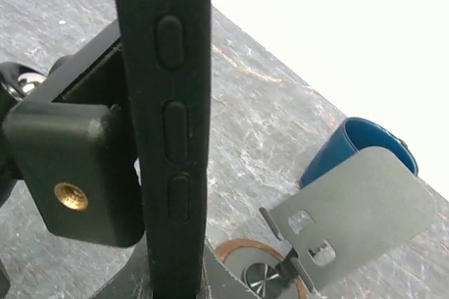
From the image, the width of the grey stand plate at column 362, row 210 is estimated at 9.1 cm.
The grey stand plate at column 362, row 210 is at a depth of 25.7 cm.
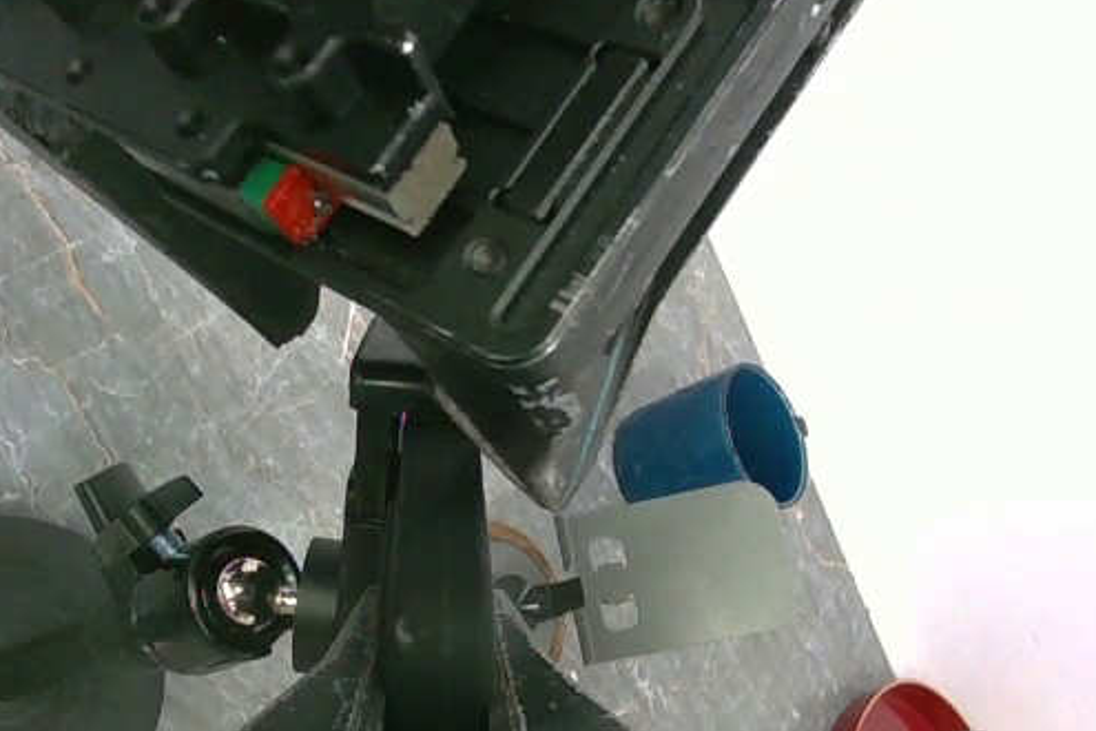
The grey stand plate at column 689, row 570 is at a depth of 38.6 cm.
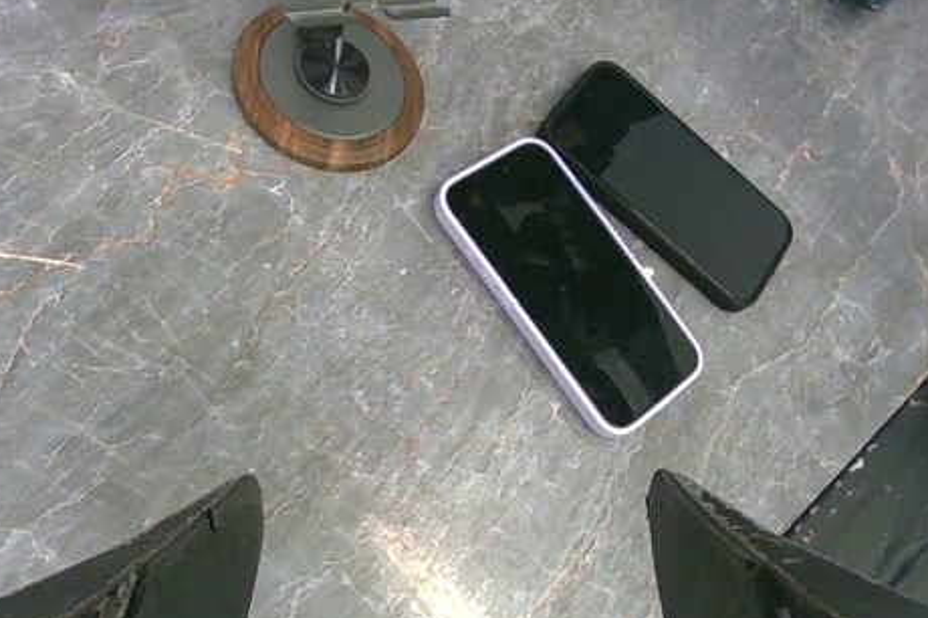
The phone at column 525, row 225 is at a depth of 39.1 cm.
